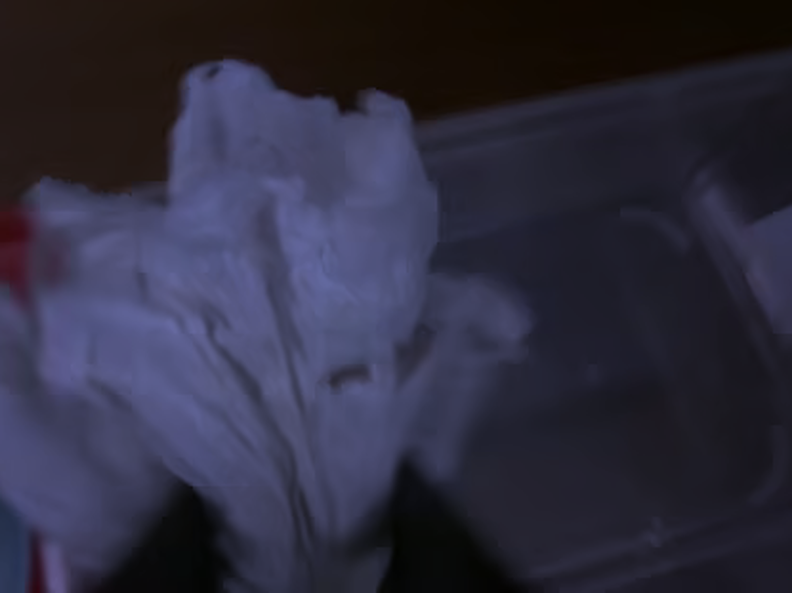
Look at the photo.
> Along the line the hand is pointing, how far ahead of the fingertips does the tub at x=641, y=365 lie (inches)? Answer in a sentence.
Measured along the approach axis, the fingertips are short of the tub at x=641, y=365 by 7.0 in.
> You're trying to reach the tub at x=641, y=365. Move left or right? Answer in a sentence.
Aligning the TCP with the tub at x=641, y=365 requires a shift to the right.
